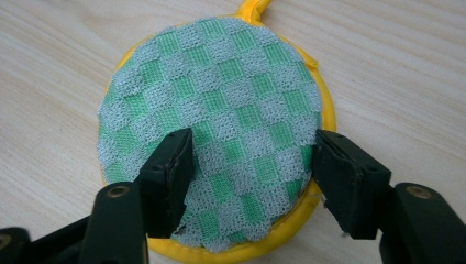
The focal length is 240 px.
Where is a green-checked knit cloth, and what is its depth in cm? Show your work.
Position in the image: (214, 78)
Opposite edges: (132, 56), (296, 197)
Apparent span = sqrt((296 - 132)^2 + (197 - 56)^2) = 216 px
Actual span: about 10.0 cm
Depth = focal length * actual span / apparent span = 240 * 10.0 / 216 = 11.1 cm
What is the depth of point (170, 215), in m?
0.067
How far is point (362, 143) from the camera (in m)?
0.128
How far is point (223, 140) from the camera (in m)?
0.105
